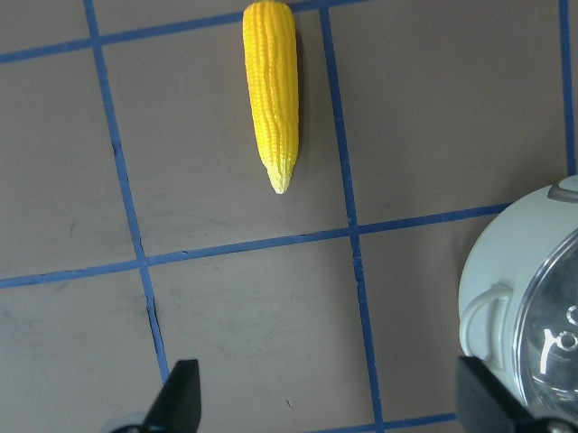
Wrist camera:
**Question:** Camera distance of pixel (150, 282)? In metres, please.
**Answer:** 0.476 m.

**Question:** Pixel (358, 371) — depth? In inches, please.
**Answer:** 19.2 in.

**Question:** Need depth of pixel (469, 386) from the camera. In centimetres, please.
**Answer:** 13.3 cm.

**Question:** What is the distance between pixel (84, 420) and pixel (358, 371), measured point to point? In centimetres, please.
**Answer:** 33.5 cm.

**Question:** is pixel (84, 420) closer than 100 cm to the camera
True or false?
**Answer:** True.

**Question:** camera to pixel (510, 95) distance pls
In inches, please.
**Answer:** 17.2 in.

